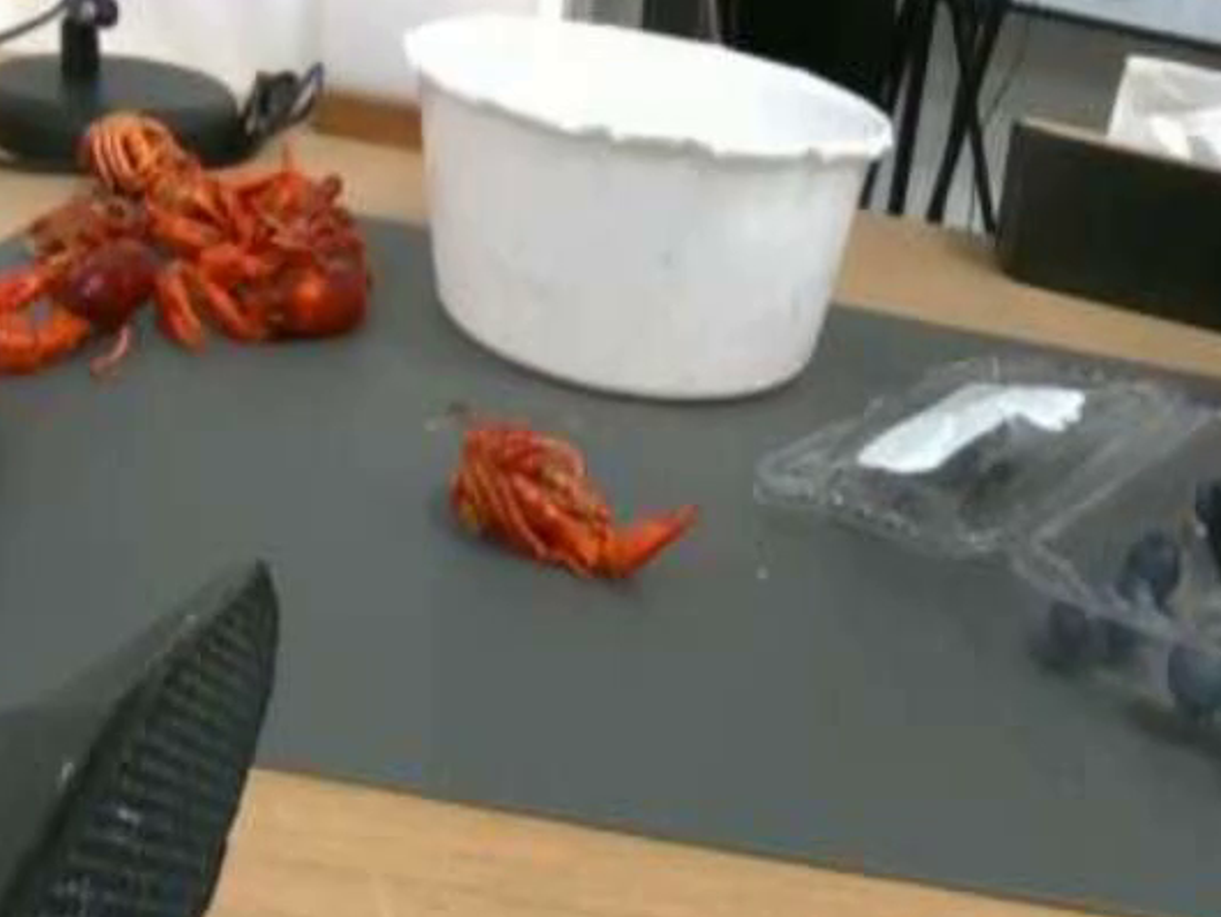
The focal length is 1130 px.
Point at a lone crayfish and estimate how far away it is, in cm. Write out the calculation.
Location: (551, 498)
Opposite edges: (457, 461), (664, 550)
Span in the image = sqrt((664 - 457)^2 + (550 - 461)^2) = 225 px
Actual span ≈ 7.0 cm
Distance = focal length * actual span / span in the image = 1130 * 7.0 / 225 = 35.2 cm
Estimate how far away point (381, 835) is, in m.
0.26
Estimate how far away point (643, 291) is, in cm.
45.2
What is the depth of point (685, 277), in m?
0.45
